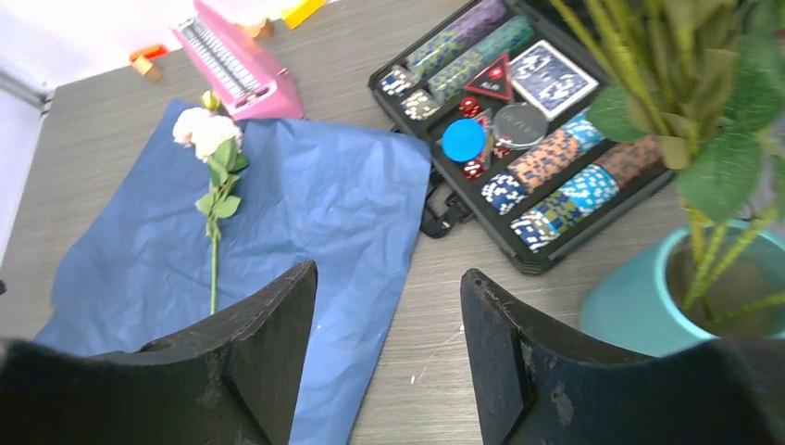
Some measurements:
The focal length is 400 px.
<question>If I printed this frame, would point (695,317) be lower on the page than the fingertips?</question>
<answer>yes</answer>
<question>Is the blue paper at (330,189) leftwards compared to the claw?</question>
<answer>yes</answer>
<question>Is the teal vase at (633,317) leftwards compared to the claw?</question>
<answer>no</answer>
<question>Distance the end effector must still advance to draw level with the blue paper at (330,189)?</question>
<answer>27.4 centimeters</answer>
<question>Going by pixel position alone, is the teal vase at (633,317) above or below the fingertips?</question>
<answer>below</answer>
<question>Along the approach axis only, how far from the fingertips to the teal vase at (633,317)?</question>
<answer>3.6 centimeters</answer>
